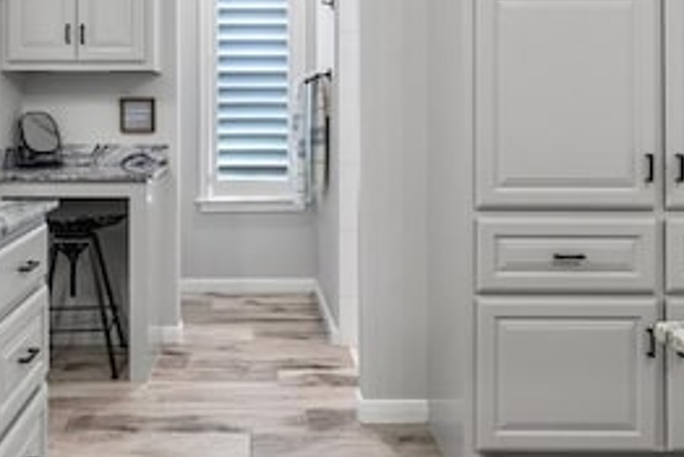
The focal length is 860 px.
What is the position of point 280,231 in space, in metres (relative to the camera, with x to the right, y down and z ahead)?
(-0.42, 0.00, 5.71)

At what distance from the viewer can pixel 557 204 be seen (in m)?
2.76

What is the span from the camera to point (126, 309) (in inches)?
167

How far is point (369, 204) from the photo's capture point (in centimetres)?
325

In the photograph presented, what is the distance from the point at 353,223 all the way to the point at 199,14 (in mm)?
2263

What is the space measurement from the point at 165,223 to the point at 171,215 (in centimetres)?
10

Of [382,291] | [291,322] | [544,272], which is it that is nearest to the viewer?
[544,272]

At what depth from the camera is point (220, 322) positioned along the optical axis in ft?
16.0

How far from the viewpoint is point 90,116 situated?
4.17m

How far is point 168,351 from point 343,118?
1.42 metres

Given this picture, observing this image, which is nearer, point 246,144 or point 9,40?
point 9,40

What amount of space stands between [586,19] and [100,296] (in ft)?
8.05

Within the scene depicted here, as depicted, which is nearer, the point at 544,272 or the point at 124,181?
the point at 544,272

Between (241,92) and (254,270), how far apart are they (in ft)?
3.90

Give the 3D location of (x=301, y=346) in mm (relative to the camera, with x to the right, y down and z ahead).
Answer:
(-217, 570, 4425)

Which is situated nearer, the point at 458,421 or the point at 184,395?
the point at 458,421

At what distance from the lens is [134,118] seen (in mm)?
4182

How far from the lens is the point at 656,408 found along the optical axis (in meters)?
2.87

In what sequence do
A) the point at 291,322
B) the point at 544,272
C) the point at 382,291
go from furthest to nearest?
the point at 291,322 → the point at 382,291 → the point at 544,272

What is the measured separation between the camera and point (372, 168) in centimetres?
322

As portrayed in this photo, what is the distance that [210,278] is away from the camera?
5.72 metres

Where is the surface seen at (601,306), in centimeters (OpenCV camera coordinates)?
(79, 23, 282)

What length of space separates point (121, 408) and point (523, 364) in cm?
157
